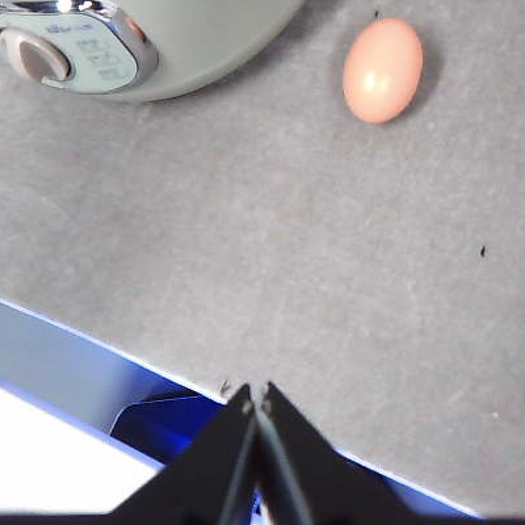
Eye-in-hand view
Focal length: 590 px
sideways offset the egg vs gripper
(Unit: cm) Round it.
7 to the right
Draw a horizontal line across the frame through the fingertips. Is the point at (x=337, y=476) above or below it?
below
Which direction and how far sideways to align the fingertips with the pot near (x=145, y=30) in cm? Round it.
6 to the left
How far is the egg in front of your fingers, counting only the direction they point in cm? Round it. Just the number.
23
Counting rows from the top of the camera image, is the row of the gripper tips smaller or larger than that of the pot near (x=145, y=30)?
larger
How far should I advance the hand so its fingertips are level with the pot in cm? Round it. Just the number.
22
